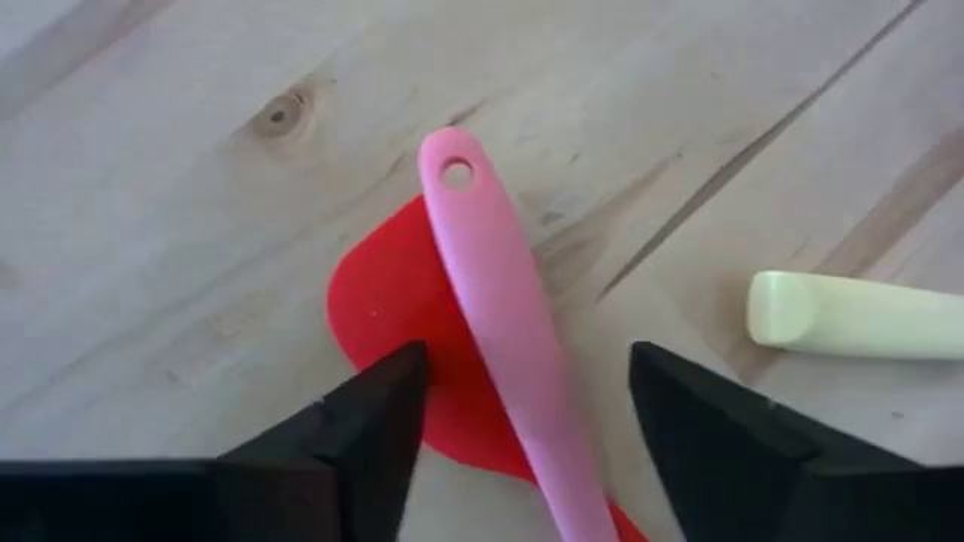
If you cut out the flat red spatula blade at (383,339) and the pale cream handle at (859,313) and pasted them in a row reversing their left-to-right order, which would be leftmost, the pale cream handle at (859,313) or the flat red spatula blade at (383,339)?
[A] the pale cream handle
[B] the flat red spatula blade
[A]
If I nudge the flat red spatula blade at (383,339) closer to the pale cream handle at (859,313), which way does it travel in the photo, right or left?
[A] right
[B] left
[A]
